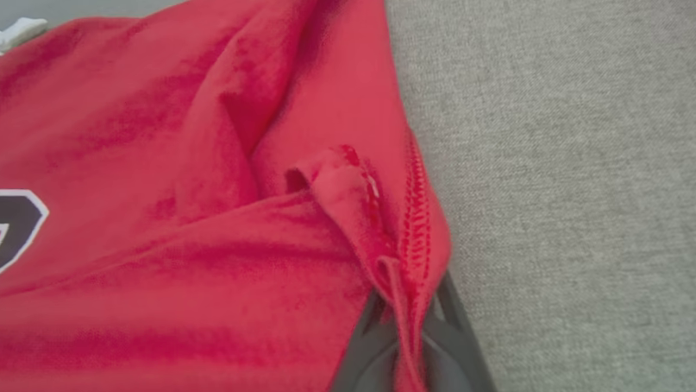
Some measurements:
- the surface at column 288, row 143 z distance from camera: 6 inches
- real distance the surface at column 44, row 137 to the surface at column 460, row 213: 7 inches
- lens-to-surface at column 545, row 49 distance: 6 inches
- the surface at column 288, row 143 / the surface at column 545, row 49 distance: 4 inches
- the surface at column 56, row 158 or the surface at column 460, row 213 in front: the surface at column 460, row 213
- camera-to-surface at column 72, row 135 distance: 7 inches
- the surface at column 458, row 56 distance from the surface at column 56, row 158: 6 inches
